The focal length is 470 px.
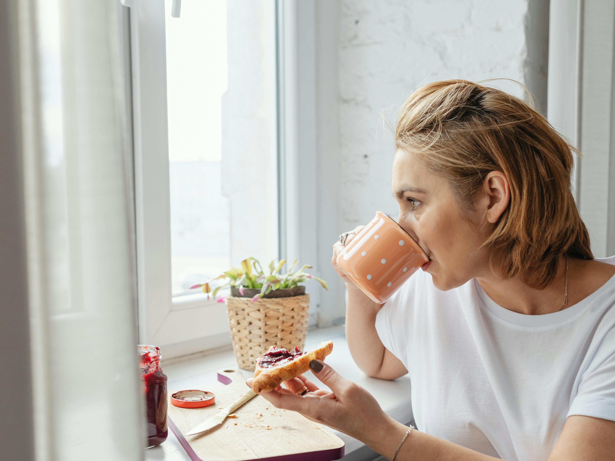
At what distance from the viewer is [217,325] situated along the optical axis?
138 centimetres

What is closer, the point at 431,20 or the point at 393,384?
the point at 393,384

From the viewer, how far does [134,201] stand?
3.89 ft

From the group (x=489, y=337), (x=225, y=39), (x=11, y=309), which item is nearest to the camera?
(x=11, y=309)

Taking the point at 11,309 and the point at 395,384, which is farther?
the point at 395,384

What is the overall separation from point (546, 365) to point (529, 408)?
9cm

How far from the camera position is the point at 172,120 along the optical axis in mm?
1272

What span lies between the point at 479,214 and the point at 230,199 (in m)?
0.80

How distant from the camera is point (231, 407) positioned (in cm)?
89

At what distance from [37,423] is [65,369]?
47 mm

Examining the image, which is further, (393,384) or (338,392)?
(393,384)

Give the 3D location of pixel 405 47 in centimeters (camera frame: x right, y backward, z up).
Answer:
(31, -150, 58)

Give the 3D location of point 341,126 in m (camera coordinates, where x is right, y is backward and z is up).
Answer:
(0.12, -1.67, 0.37)

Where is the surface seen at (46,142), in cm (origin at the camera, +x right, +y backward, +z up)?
(-22, -39, 7)

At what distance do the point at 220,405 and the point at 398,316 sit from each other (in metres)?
0.44

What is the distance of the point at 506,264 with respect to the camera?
884 mm

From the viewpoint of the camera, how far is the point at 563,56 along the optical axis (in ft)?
4.16

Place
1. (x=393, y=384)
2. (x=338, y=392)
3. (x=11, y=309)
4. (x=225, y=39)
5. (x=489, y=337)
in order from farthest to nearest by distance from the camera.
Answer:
(x=225, y=39) > (x=393, y=384) > (x=489, y=337) > (x=338, y=392) > (x=11, y=309)

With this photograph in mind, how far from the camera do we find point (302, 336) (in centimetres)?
118

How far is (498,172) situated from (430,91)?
0.22m

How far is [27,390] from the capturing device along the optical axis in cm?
38

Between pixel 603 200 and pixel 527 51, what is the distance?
1.50ft

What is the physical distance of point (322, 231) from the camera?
5.37 feet
